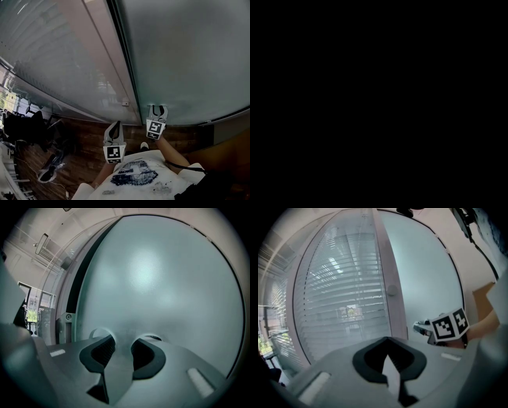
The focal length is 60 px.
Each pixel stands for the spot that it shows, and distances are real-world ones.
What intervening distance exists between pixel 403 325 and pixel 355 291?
0.180 metres

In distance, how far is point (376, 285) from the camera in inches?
6.99

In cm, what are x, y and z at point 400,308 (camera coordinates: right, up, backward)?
(5.5, 0.0, -18.2)

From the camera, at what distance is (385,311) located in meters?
0.182

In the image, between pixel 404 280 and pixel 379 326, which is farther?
pixel 404 280

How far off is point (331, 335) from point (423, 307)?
14.41 inches

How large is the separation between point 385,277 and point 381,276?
0.047 feet

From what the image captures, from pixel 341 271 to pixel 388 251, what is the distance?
0.182 metres

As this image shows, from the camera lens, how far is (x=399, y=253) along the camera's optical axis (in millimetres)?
222

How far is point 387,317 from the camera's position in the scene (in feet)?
0.597

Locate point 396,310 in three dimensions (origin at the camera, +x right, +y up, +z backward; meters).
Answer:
(0.043, -0.007, -0.181)

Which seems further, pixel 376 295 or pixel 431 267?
pixel 431 267

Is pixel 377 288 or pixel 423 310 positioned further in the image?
pixel 423 310

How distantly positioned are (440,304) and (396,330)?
0.286 metres

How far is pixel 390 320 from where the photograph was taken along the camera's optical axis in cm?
17.5

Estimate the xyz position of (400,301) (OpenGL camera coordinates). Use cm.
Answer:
(5.5, 2.0, -18.2)

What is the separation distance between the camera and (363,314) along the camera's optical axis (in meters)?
0.170

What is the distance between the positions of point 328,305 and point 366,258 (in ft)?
0.645

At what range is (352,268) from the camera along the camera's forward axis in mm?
162

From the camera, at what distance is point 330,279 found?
0.148 metres

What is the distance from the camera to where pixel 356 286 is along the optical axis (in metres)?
0.166
